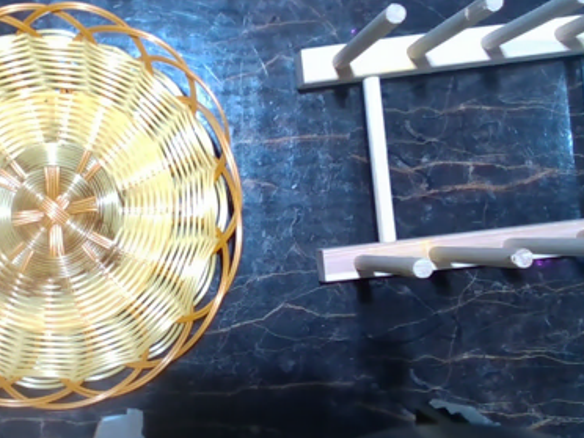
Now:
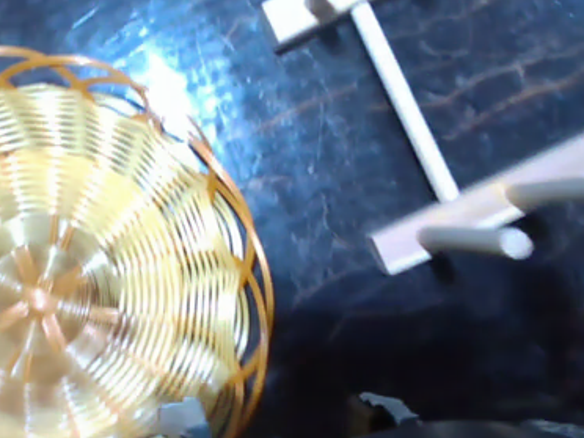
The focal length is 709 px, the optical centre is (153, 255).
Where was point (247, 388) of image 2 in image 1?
[194, 327]
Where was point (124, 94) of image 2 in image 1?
[176, 78]
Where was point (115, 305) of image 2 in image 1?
[111, 237]
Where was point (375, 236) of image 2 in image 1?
[325, 250]
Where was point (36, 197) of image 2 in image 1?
[79, 132]
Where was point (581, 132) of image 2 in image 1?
[500, 228]
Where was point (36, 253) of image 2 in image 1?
[64, 176]
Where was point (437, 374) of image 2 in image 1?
[334, 371]
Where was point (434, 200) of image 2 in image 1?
[376, 240]
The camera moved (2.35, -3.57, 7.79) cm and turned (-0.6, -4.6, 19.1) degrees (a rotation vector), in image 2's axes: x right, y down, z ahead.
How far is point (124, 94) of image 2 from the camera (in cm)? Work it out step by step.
In image 1: (176, 78)
Lens distortion: small
Without the rotation = (176, 78) rotated by (0.6, 4.6, -19.1) degrees = (171, 63)
Parallax in x = 171 - 124 = 47 px
Pixels from centre = 171 - 153 = 18 px
Depth = (focal length × move right - pixels from centre × move ahead) / parallax = (709 × 2.35 - 18 × 7.79) / 47 = (1666.15 - 140.22) / 47 = 1525.93 / 47 = 32.5 cm
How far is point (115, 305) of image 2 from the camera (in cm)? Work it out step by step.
In image 1: (111, 237)
Lens distortion: small
Without the rotation = (111, 237) rotated by (0.6, 4.6, -19.1) degrees = (162, 235)
Parallax in y = 235 - 305 = -70 px
Pixels from centre = 235 - 255 = -20 px
Depth = (focal length × move down - pixels from centre × move ahead) / parallax = (709 × (-3.57) - (-20) × 7.79) / (-70) = (-2531.13 - (-155.8)) / (-70) = -2375.33 / (-70) = 33.9 cm
